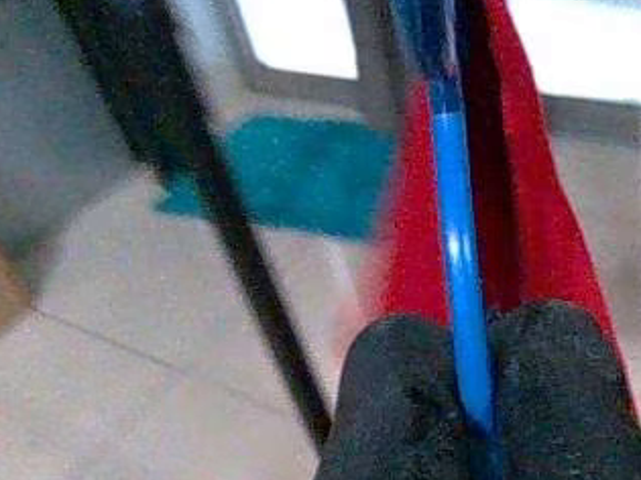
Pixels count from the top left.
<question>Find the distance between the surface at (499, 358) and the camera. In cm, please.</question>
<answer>8.3 cm.</answer>
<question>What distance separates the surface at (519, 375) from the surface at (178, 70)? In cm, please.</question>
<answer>approx 35.2 cm</answer>
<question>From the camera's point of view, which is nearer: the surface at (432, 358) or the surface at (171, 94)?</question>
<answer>The closer one is the surface at (432, 358).</answer>
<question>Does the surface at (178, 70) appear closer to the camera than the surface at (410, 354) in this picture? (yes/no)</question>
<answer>No.</answer>
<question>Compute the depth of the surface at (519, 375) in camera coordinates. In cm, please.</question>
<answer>Around 7.7 cm.</answer>
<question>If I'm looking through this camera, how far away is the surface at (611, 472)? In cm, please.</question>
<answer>It's about 6.3 cm away.</answer>
